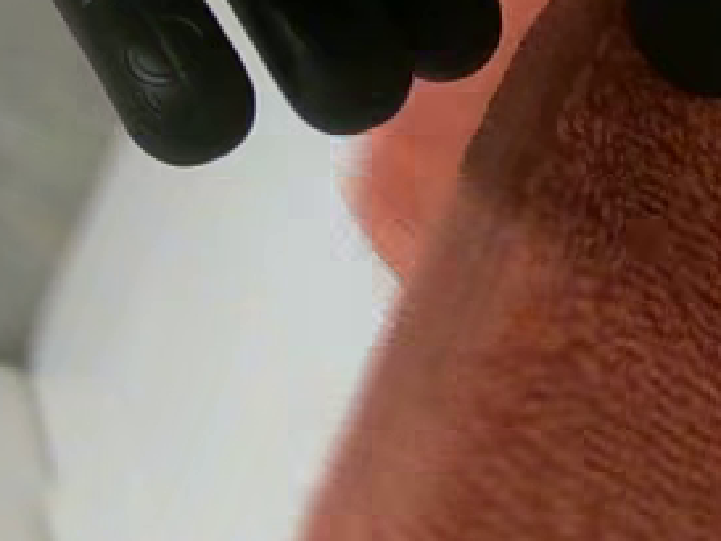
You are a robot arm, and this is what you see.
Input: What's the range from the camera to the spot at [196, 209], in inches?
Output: 19.8 in.
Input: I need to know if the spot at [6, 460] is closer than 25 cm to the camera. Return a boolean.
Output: false
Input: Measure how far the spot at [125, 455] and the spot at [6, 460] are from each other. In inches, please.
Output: About 5.0 in, straight-line.
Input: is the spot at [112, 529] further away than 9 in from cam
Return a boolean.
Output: true
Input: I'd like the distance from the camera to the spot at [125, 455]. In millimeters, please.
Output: 470 mm, roughly.
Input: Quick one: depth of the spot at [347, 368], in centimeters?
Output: About 33.2 cm.
